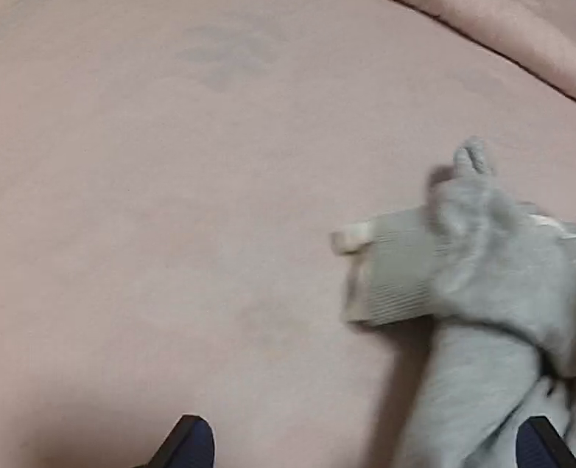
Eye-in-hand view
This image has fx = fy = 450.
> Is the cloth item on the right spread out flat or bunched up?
Bunched up
> The pink bed sheet at (75, 188) is how far from the small grey sweatshirt at (518, 292)? A rough figure will do.
The distance from the small grey sweatshirt at (518, 292) to the pink bed sheet at (75, 188) is 24 centimeters.
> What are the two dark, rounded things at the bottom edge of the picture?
Gripper fingertips
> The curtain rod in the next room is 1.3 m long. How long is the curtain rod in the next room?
1.3 m
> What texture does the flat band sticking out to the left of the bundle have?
Fine ribbing
> Tell me the distance between the camera and the pink bed sheet at (75, 188). A rough figure will do.
In camera coordinates, the pink bed sheet at (75, 188) has a depth of 23 centimeters.
